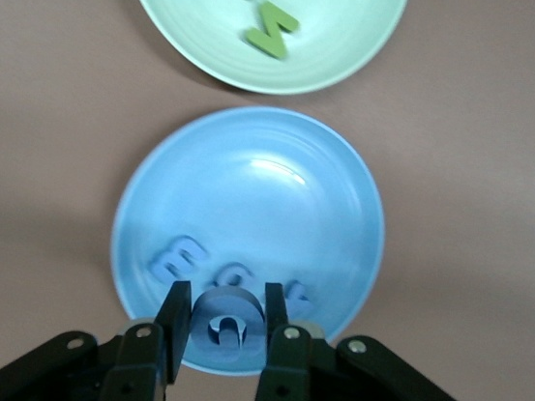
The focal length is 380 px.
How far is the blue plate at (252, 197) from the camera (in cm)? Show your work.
Real size ≈ 19.5 cm
Edges: (119, 294), (372, 180)
Apparent size = √((372 - 119)² + (294 - 180)²) = 277 px
Depth = focal length × real size / apparent size = 380 × 19.5 / 277 = 26.8 cm
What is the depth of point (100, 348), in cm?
11.9
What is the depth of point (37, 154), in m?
0.247
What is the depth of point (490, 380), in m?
0.373
